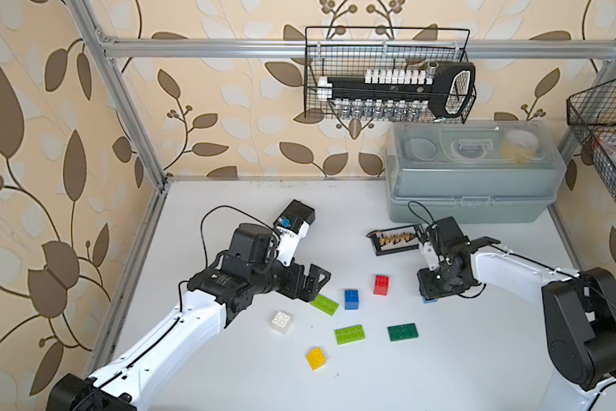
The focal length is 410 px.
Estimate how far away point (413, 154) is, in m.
0.985
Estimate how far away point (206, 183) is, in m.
1.242
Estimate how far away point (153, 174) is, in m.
1.229
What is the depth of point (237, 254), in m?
0.638
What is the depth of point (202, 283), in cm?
59.4
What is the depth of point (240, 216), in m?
0.703
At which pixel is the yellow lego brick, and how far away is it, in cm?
(315, 355), 86.9 cm
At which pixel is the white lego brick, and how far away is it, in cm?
(281, 322), 90.4 cm
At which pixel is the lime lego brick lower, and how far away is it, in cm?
(349, 334), 91.6 cm
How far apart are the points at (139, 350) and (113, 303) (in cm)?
64.6
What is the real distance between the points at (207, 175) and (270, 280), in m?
0.678
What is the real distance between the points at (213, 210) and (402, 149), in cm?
53.6
